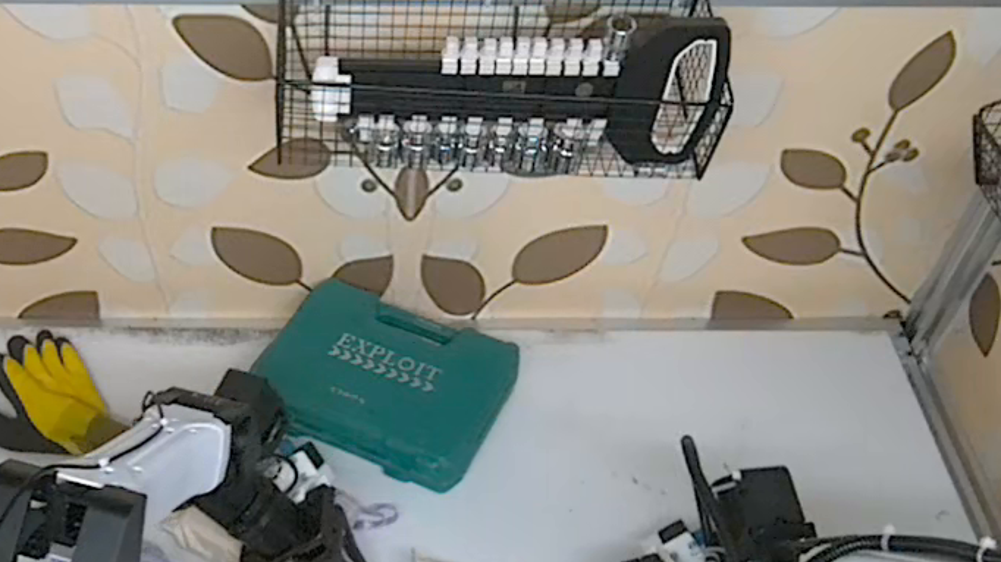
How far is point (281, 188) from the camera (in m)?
1.114
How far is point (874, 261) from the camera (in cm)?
120.5
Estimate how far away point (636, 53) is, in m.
0.825
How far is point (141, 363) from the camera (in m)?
1.200
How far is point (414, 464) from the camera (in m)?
1.056
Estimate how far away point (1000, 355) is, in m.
1.154
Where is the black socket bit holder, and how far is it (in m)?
(664, 88), 0.853 m
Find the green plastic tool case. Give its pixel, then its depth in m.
(404, 396), 1.109 m
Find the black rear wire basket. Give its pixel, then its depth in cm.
(449, 49), 82.4 cm
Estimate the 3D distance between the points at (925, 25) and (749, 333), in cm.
36.3
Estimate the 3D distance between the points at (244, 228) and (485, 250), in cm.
26.6
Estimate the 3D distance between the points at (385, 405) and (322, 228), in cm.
21.2
